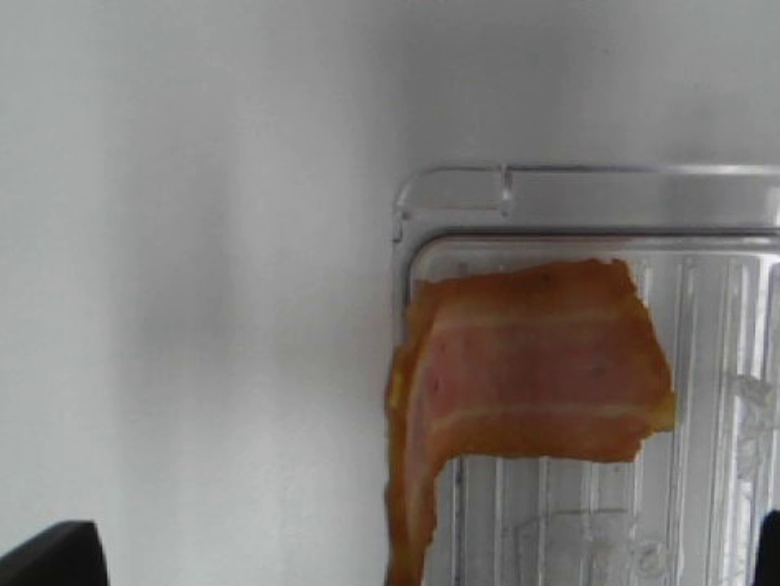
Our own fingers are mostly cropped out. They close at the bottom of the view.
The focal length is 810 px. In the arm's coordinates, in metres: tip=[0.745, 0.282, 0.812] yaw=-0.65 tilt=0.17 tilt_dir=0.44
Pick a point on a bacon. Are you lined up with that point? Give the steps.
Bacon: pixel (538, 362)
Where the gripper would land: (430, 573)
Error right in the image ≈ 0.034 m
Error up in the image ≈ 0.015 m
Image right, in the arm's axes = (cos(yaw), sin(yaw)) = (cos(-0.65), sin(-0.65)) = (0.796, -0.605)
Image up, in the arm's axes = (-sin(yaw), cos(yaw)) = (0.605, 0.796)
Move = error right × image right + error up × image up = 0.034 × (0.796, -0.605) + 0.015 × (0.605, 0.796) = (0.036, -0.009) m
New position = tip + move = (0.745, 0.282) + (0.036, -0.009) = (0.781, 0.273) m
Distance to move = √(0.036² + (-0.009)²) = 0.037 m
Lined up (within 0.02 m)? 0.037 ≥ 0.02, so no
